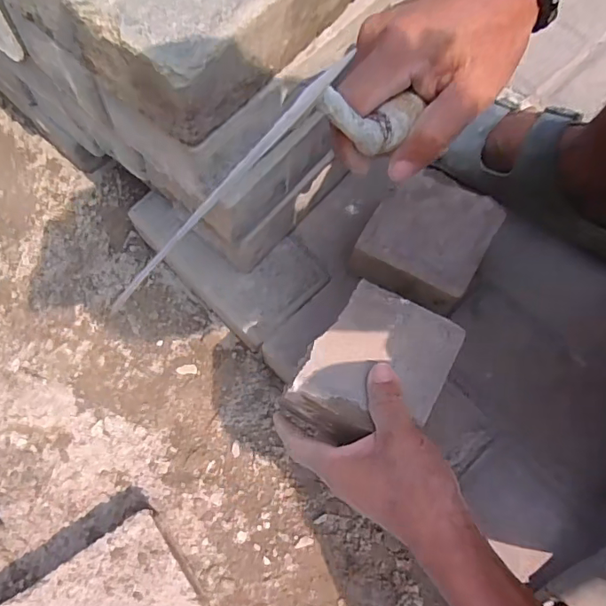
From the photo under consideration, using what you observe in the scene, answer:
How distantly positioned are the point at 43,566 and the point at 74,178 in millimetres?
437

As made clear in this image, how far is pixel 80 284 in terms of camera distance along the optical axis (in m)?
0.544

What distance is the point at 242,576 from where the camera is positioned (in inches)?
17.82

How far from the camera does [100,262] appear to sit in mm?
552

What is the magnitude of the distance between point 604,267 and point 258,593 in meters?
0.466

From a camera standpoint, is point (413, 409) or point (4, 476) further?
point (4, 476)

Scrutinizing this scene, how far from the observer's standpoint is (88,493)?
1.539 feet

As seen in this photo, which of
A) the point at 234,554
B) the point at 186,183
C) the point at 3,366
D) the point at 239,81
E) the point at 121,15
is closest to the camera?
the point at 121,15

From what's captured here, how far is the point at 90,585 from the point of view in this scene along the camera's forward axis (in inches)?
15.19

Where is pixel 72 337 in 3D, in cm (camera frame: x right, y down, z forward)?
(-25.9, 4.0, 52.9)

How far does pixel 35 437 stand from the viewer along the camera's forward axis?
48.7cm

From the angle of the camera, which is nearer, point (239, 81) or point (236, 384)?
point (239, 81)

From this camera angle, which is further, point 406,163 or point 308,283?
point 308,283

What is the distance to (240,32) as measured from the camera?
0.295m

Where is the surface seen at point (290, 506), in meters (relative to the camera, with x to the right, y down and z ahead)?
(-0.013, 0.206, 0.484)

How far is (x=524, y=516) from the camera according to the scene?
43.4 centimetres

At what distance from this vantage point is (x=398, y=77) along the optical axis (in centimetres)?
27.2

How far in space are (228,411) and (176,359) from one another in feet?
0.269

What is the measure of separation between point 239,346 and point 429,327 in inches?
9.11

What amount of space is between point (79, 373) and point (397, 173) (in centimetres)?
39.8

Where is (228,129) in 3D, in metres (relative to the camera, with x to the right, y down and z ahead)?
(-0.052, -0.114, 0.343)

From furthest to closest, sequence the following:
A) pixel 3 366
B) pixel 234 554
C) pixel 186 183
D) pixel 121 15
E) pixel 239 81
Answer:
pixel 3 366 → pixel 234 554 → pixel 186 183 → pixel 239 81 → pixel 121 15

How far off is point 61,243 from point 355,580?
48.5 cm
